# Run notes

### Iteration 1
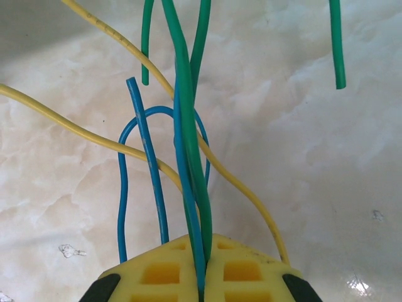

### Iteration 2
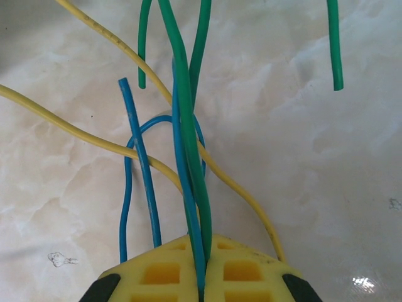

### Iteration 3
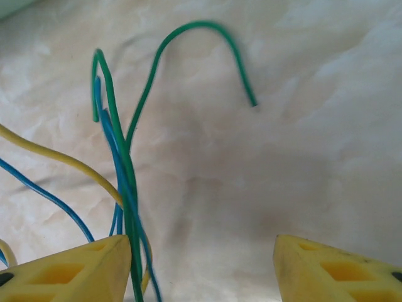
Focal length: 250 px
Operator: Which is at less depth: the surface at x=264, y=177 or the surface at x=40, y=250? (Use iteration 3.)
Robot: The surface at x=264, y=177 is closer to the camera.
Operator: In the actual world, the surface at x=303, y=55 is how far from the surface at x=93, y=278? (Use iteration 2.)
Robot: Approximately 14.1 cm.
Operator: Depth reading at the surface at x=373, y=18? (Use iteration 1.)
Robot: Maybe 10.8 cm.
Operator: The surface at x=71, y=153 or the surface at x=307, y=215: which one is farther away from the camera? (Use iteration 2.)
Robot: The surface at x=71, y=153 lies farther out.
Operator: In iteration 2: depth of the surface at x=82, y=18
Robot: It's about 12.6 cm away.
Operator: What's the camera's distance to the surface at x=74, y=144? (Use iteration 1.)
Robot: That's 13.6 cm.
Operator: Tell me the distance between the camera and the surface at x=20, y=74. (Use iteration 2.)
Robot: 13.3 cm, roughly.
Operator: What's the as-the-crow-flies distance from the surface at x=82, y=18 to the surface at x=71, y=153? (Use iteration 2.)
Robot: approx 7.0 cm
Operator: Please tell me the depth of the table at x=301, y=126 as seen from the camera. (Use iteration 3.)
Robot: Roughly 11.1 cm from the viewpoint.
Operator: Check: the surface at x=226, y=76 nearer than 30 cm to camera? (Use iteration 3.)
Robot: Yep.
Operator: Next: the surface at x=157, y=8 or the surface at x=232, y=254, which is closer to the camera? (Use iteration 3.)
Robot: The surface at x=232, y=254.
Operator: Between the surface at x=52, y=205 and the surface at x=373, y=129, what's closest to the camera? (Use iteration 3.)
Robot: The surface at x=373, y=129, by the look of it.
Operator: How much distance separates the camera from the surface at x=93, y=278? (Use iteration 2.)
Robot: 11.8 cm from the camera.
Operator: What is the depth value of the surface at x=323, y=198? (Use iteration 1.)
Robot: Around 10.9 cm.
